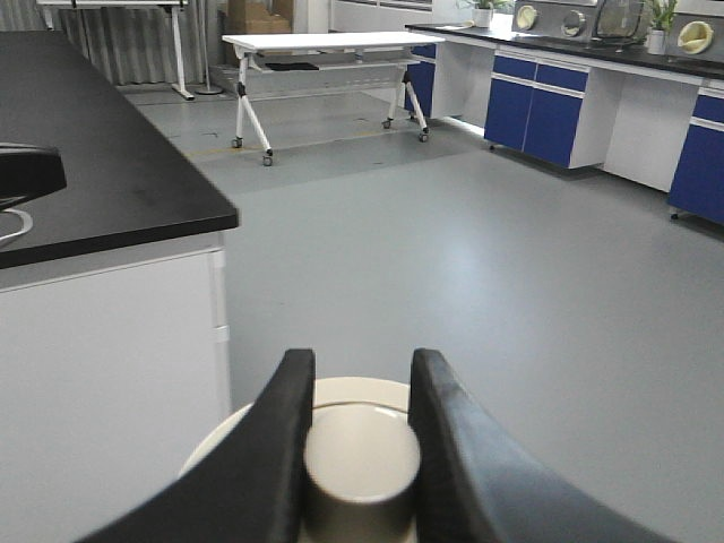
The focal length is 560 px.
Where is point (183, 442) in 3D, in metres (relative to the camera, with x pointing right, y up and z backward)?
(-0.336, -0.362, -1.061)

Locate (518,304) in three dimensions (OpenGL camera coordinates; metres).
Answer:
(0.607, -0.209, -2.175)

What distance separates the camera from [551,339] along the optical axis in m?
1.964

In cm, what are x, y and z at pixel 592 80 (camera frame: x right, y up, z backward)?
(132.9, 98.5, -326.5)

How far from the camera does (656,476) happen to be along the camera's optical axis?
143.5 centimetres

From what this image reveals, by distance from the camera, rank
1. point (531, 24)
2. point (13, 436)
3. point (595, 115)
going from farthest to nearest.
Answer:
1. point (531, 24)
2. point (595, 115)
3. point (13, 436)

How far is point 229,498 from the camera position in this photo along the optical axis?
0.079 meters

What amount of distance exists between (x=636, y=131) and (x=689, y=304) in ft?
5.159

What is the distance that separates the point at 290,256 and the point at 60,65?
1143mm

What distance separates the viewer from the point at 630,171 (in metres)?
3.514

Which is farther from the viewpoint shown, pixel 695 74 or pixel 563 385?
pixel 695 74

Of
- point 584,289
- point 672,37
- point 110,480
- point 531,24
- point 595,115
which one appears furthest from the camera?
point 531,24

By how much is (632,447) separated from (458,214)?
1636mm

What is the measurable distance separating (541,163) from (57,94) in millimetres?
3043

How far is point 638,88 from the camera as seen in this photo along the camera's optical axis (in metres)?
3.341

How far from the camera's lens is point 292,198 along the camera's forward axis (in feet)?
10.171

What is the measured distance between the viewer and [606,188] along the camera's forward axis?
11.246ft

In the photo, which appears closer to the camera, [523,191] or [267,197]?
[267,197]

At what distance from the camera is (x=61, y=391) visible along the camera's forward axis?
0.896 m

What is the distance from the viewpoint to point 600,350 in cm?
192.3

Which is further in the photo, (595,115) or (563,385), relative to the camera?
(595,115)

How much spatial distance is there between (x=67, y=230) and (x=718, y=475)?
159.7 centimetres

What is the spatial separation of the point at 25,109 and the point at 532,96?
2977 millimetres
